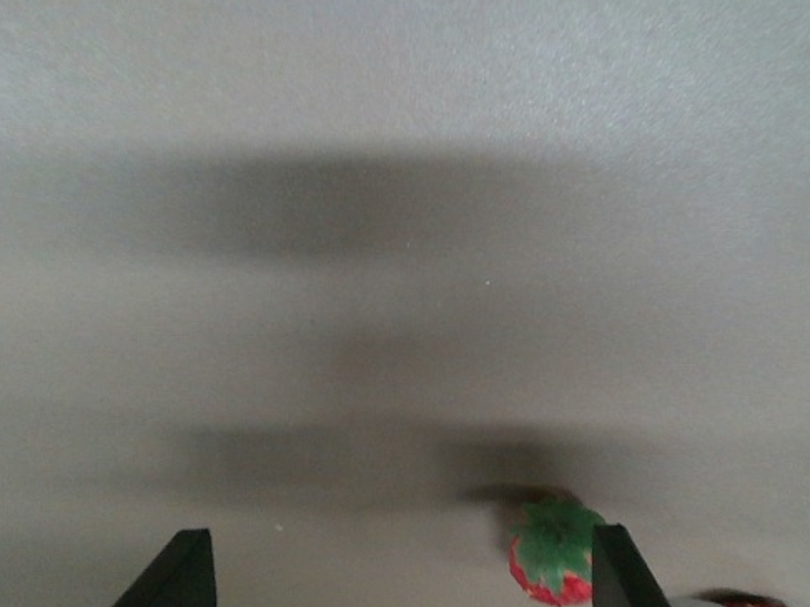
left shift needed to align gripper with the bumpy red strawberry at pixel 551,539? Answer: no
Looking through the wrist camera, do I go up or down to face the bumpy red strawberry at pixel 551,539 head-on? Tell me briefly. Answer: Go down.
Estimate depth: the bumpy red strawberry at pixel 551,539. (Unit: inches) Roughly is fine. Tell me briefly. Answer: It's roughly 8 inches from the lens.
